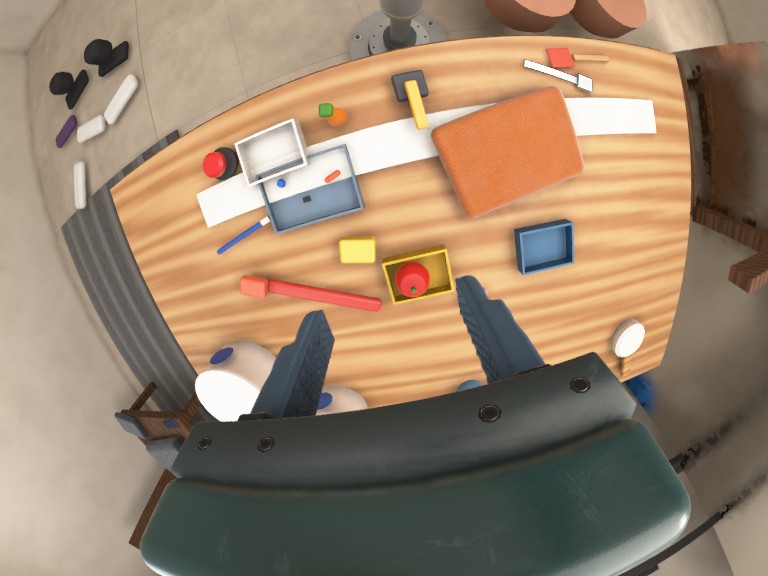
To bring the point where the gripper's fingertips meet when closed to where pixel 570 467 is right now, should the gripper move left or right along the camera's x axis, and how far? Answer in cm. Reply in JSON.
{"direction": "right", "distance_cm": 2.7}

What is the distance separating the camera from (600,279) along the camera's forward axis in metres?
0.525

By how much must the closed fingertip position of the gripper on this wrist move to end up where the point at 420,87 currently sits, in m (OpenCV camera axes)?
(0.050, -0.311, 0.226)

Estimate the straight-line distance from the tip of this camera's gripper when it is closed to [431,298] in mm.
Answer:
413

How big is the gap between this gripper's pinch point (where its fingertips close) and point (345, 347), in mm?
481

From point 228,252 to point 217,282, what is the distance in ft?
0.253

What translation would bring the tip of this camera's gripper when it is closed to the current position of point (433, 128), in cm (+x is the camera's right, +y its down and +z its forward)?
(7.3, -26.0, 26.7)

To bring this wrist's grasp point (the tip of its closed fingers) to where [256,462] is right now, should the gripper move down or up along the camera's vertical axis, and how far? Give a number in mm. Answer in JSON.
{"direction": "down", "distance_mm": 27}

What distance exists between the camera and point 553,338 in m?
0.590

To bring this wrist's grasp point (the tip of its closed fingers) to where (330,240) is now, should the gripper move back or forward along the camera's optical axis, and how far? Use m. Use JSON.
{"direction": "forward", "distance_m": 0.362}

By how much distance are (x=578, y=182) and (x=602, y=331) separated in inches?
14.39

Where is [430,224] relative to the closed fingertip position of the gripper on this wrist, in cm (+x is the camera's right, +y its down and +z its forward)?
(7.4, -11.9, 34.4)

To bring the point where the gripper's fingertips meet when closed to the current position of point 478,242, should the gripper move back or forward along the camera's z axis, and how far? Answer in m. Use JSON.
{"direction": "forward", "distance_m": 0.354}

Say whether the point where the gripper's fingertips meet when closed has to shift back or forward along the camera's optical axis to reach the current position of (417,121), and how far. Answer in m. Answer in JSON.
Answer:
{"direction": "forward", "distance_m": 0.238}

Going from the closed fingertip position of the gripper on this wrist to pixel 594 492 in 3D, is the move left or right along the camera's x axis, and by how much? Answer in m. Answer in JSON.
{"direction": "right", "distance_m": 0.028}

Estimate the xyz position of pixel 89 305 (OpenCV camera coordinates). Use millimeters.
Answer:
(-2258, 134, 1516)

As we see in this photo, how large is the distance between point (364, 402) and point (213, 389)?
0.344 metres

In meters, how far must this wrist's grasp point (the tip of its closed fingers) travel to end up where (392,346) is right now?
0.467

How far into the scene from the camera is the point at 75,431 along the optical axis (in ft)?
3.770

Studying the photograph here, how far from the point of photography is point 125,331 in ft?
5.115
